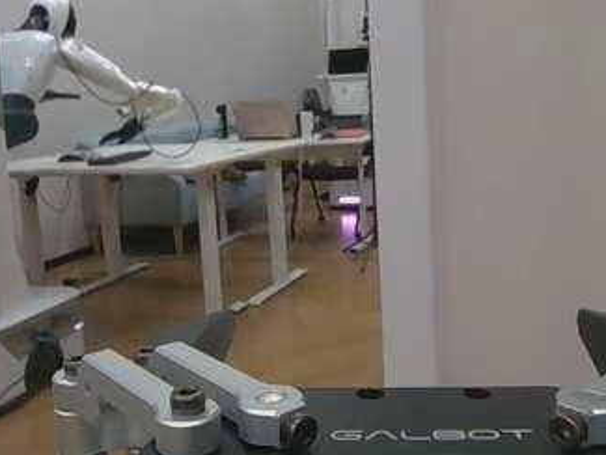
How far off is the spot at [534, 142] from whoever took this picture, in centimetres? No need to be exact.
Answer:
65 centimetres
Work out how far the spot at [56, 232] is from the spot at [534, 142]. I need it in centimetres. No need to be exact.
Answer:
412 centimetres
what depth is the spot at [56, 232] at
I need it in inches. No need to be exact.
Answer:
175 inches
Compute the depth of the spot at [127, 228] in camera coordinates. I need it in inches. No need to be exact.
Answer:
189 inches
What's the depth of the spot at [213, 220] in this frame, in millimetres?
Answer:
3173 millimetres
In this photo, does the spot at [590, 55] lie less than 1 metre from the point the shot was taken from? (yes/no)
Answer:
Yes
